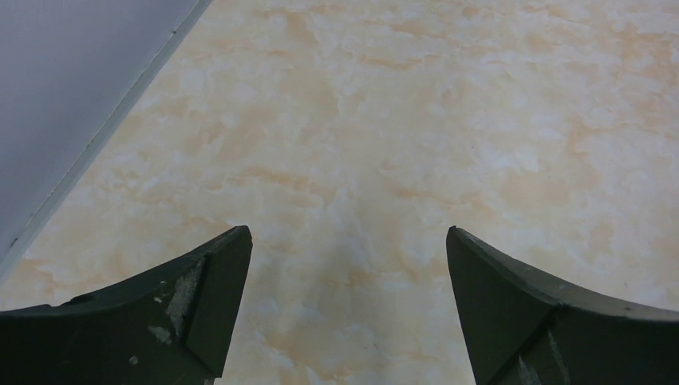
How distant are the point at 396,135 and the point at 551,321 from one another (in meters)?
0.222

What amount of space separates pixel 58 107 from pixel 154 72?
3.19 inches

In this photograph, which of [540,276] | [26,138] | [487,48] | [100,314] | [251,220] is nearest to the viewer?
[100,314]

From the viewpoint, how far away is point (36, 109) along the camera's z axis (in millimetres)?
275

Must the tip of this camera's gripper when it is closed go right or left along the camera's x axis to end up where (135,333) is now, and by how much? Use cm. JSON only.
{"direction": "left", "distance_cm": 4.3}

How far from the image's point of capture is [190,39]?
0.336m

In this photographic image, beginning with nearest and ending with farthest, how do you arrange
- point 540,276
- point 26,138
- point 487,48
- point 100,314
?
point 100,314
point 540,276
point 26,138
point 487,48

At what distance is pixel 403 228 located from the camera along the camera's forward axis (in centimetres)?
24.4

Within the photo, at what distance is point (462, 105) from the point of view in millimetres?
294

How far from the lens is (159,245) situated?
24.1cm

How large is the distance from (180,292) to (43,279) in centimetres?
21.8

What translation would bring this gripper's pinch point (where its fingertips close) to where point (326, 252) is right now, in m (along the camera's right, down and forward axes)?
(-0.013, 0.021, 0.088)

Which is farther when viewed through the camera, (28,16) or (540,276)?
(28,16)

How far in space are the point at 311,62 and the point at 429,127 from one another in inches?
4.93

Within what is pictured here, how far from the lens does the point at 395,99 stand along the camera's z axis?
0.976ft

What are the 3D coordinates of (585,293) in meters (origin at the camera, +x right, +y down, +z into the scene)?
(0.058, 0.024, 0.082)

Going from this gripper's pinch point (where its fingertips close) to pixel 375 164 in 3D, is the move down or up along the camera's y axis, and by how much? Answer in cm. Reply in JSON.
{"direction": "up", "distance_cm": 4.1}

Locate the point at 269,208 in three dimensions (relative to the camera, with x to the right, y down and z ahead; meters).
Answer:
(-0.055, 0.012, 0.252)

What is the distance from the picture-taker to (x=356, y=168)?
0.876 feet

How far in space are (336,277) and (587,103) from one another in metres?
0.260

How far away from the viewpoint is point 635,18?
0.344 meters

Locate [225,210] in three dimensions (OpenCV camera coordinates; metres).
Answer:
(-0.087, 0.013, 0.252)

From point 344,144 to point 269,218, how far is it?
0.083 meters

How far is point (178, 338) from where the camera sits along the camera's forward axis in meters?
0.088

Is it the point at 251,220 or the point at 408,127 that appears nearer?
the point at 251,220

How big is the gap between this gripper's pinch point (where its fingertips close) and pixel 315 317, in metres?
0.093

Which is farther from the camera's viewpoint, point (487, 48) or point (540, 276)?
point (487, 48)
